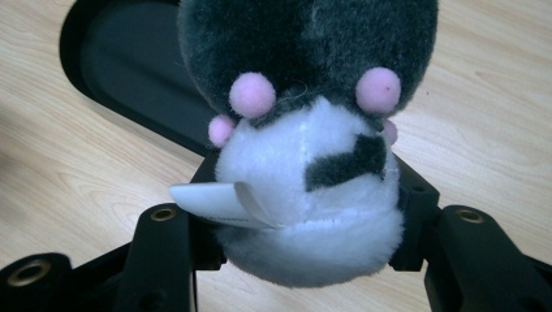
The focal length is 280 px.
### Is it the surface at (x=509, y=176) or the surface at (x=484, y=221) that's closer to the camera?
The surface at (x=484, y=221).

### Find the real distance, not the image one, between the surface at (x=63, y=183) and the surface at (x=162, y=176). A rough figure will do.
12 centimeters.

### Estimate how far the surface at (x=542, y=126) lies from the surface at (x=509, y=176) in the physical scene. A rough figure will do.
6 centimeters.

### Tell me how far into the scene the surface at (x=63, y=183) sits, measured from the camera. A rough figure will do.
31 centimeters.

### Tell me the distance from the camera to the surface at (x=48, y=30). A rough figure will do.
34 centimeters.

### please estimate depth for the surface at (x=162, y=176)
A rough figure will do.
30 centimeters.

### Along the viewing direction, how far away is the surface at (x=494, y=212)? A rough figure will do.
26 centimeters.

### Give me the depth of the surface at (x=542, y=126). A rough figure will do.
27 centimeters.

